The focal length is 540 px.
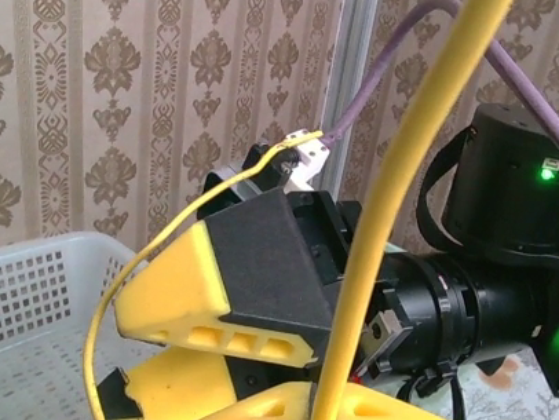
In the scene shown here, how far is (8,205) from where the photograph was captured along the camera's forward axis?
564mm

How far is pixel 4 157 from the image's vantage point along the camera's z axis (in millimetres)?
543

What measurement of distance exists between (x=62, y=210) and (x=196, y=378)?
1.427 ft

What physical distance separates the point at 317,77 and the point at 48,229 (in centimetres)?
47.8

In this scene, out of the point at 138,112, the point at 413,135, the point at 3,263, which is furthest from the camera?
the point at 138,112

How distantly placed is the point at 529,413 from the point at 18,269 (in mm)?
588

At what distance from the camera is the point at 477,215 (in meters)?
0.226

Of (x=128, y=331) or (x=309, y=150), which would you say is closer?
(x=128, y=331)

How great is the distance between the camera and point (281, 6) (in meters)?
0.748

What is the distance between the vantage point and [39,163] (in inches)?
22.46

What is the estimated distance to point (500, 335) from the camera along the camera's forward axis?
0.763 feet

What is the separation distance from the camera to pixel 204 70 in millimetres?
690

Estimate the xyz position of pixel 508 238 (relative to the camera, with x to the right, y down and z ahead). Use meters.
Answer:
(0.096, 0.012, 0.220)

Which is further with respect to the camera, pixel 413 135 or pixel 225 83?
pixel 225 83

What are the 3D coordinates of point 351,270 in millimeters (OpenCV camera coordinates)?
(9, 8, 66)

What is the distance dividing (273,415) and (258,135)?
0.753 metres

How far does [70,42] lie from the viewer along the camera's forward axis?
1.793ft

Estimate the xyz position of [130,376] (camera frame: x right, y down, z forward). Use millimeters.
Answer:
(-63, 71, 230)

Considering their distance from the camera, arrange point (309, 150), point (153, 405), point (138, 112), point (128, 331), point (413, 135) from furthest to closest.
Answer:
point (138, 112) > point (309, 150) > point (153, 405) > point (128, 331) > point (413, 135)

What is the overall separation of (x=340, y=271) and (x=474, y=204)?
0.076 m

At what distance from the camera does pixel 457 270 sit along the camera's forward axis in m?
0.234

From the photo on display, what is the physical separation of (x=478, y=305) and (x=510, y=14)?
623 mm

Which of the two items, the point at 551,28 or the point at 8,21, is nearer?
the point at 8,21
